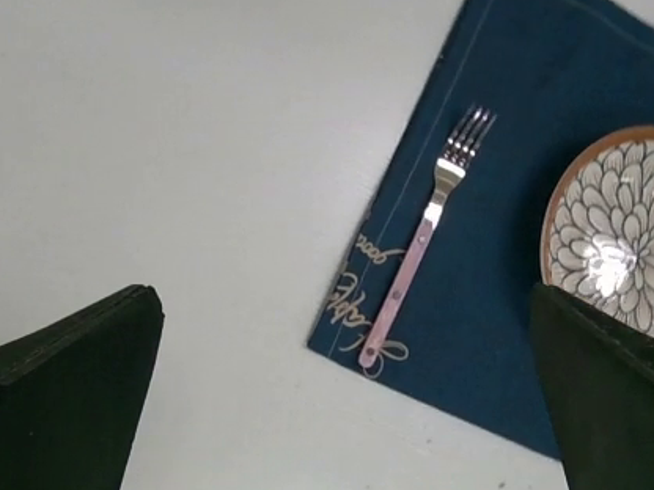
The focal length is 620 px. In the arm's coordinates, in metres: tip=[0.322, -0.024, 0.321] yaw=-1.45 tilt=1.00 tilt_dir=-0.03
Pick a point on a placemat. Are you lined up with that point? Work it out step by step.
Placemat: at (546, 52)
Spot straight below the gripper: (265, 293)
Error right in the picture ~ 0.225 m
Error up in the picture ~ 0.193 m
Picture right, in the arm's axes = (cos(yaw), sin(yaw)) = (cos(-1.45), sin(-1.45)) = (0.121, -0.993)
Picture up, in the arm's axes = (-sin(yaw), cos(yaw)) = (0.993, 0.121)
Move = error right * picture right + error up * picture up = 0.225 * (0.121, -0.993) + 0.193 * (0.993, 0.121) = (0.219, -0.200) m
Target = tip + move = (0.322, -0.024) + (0.219, -0.200) = (0.541, -0.224) m
Length of the move = sqrt(0.219**2 + (-0.200)**2) = 0.297 m
Lined up (within 0.02 m)? 0.297 >= 0.02, so no
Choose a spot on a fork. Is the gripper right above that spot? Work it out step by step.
Fork: at (466, 138)
Spot straight below the gripper: (265, 293)
Error right in the picture ~ 0.154 m
Error up in the picture ~ 0.118 m
Picture right, in the arm's axes = (cos(yaw), sin(yaw)) = (cos(-1.45), sin(-1.45)) = (0.121, -0.993)
Picture up, in the arm's axes = (-sin(yaw), cos(yaw)) = (0.993, 0.121)
Move = error right * picture right + error up * picture up = 0.154 * (0.121, -0.993) + 0.118 * (0.993, 0.121) = (0.136, -0.139) m
Target = tip + move = (0.322, -0.024) + (0.136, -0.139) = (0.458, -0.163) m
Length of the move = sqrt(0.136**2 + (-0.139)**2) = 0.194 m
Lined up (within 0.02 m)? 0.194 >= 0.02, so no
